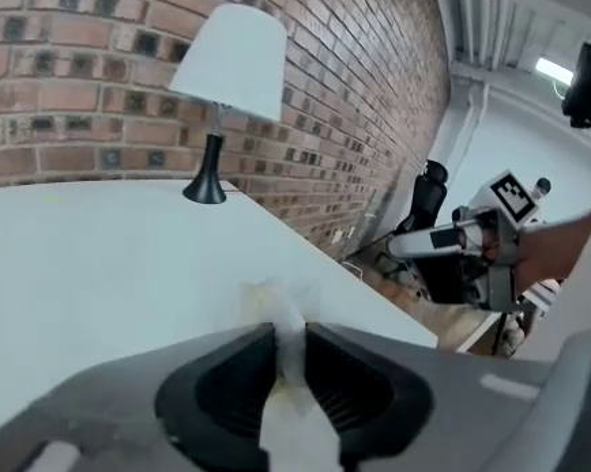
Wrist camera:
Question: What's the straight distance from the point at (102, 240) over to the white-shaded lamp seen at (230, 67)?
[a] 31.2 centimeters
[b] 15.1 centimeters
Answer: a

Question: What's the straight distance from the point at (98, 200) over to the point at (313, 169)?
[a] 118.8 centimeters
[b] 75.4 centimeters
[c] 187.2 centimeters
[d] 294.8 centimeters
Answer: b

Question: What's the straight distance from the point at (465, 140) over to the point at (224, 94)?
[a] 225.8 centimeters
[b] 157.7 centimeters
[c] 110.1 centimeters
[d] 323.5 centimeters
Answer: d

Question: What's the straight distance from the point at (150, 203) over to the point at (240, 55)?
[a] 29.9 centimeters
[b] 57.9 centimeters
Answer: a

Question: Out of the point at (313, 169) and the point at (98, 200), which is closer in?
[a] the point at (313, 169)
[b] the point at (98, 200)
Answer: b

